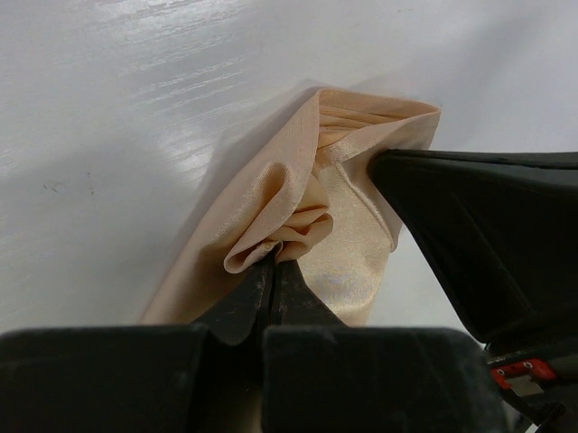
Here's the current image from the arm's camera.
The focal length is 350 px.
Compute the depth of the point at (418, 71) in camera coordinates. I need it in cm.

16.2 cm

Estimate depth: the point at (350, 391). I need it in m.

0.030 m

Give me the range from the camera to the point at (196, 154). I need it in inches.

4.7 in

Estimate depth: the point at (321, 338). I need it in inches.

1.3 in

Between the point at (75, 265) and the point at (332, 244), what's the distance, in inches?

4.1 in

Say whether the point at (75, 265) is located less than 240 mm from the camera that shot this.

yes

